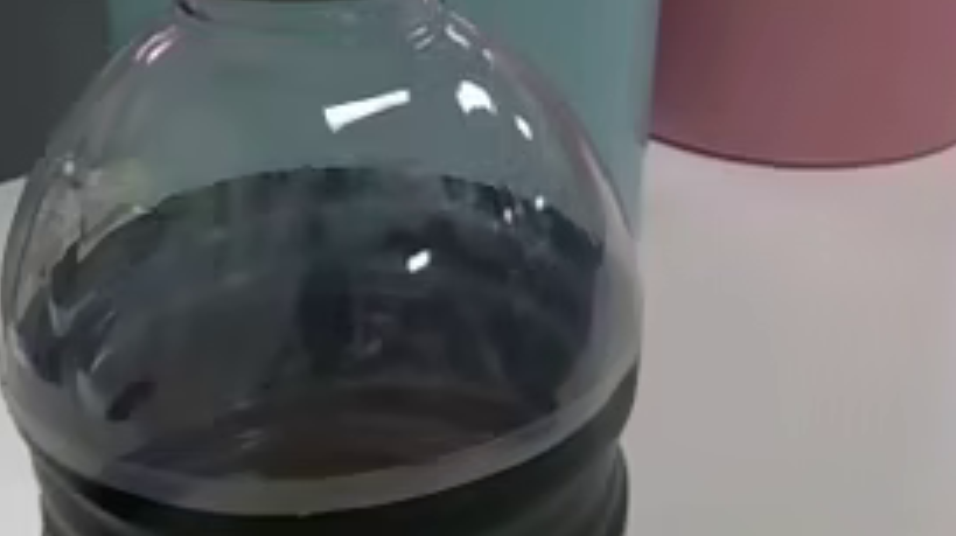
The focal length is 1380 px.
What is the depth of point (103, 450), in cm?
13.1
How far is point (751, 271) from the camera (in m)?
0.39
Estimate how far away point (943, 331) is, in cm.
36.0
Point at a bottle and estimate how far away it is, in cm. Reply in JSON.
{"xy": [320, 373], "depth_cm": 12.5}
